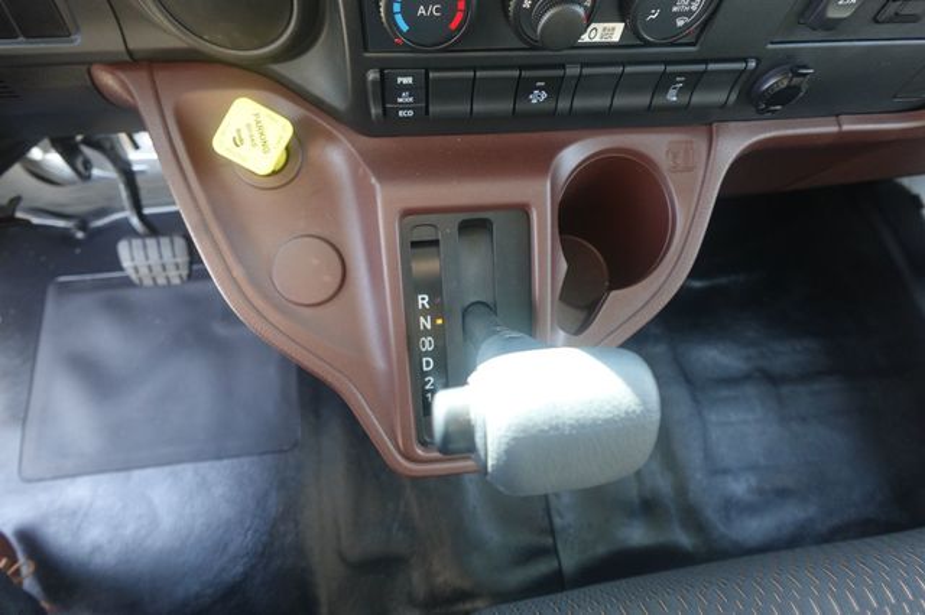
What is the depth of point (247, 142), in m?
0.351
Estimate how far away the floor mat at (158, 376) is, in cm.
77.7
